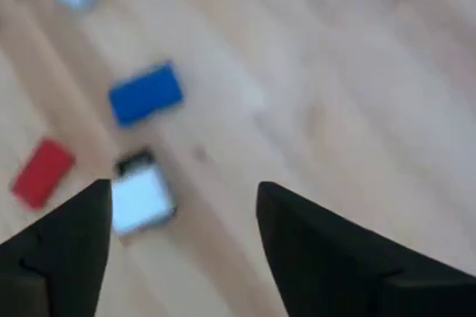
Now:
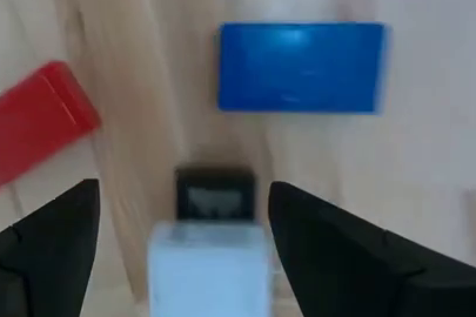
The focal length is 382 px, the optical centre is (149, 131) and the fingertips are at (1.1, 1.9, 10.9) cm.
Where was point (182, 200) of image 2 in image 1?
[122, 172]
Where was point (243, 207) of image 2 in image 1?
[148, 161]
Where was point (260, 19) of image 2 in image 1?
[125, 81]
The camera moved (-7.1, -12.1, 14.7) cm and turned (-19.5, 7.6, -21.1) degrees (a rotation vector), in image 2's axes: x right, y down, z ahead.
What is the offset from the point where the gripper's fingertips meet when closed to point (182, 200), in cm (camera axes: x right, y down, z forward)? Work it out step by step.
Same point in image 1: (122, 172)
Lens distortion: small
Corrected for the turn = (122, 172) rotated by (19.5, -7.6, 21.1) degrees = (81, 20)
Parallax in y = 20 − 200 = -180 px
Pixels from centre = 20 − 131 = -111 px
Depth = (focal length × move down − pixels from centre × move ahead) / parallax = (382 × (-12.1) − (-111) × 14.7) / (-180) = (-4622.2 − (-1631.7)) / (-180) = -2990.5 / (-180) = 16.6 cm
Right of the camera = (x − centre x) × depth / focal length = (182 − 149) × 16.6 / 382 = 1.4 cm
Down from the camera = (y − centre y) × depth / focal length = (200 − 131) × 16.6 / 382 = 3.0 cm
From the fingertips = (right, down, depth) − fingertips = (1.4, 3.0, 16.6) − (1.1, 1.9, 10.9) = (0.3, 1.1, 5.7) cm
Between the fingers? no
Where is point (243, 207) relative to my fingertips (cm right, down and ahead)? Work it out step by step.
Same point in image 1: (148, 161)
Lens distortion: small
Corrected for the turn = (148, 161) rotated by (19.5, -7.6, 21.1) degrees = (110, 19)
Parallax in y = 19 − 207 = -188 px
Pixels from centre = 19 − 131 = -112 px
Depth = (focal length × move down − pixels from centre × move ahead) / parallax = (382 × (-12.1) − (-112) × 14.7) / (-188) = (-4622.2 − (-1646.4)) / (-188) = -2975.8 / (-188) = 15.8 cm
Right of the camera = (x − centre x) × depth / focal length = (243 − 149) × 15.8 / 382 = 3.9 cm
Down from the camera = (y − centre y) × depth / focal length = (207 − 131) × 15.8 / 382 = 3.1 cm
From the fingertips = (right, down, depth) − fingertips = (3.9, 3.1, 15.8) − (1.1, 1.9, 10.9) = (2.8, 1.2, 4.9) cm
Between the fingers? no
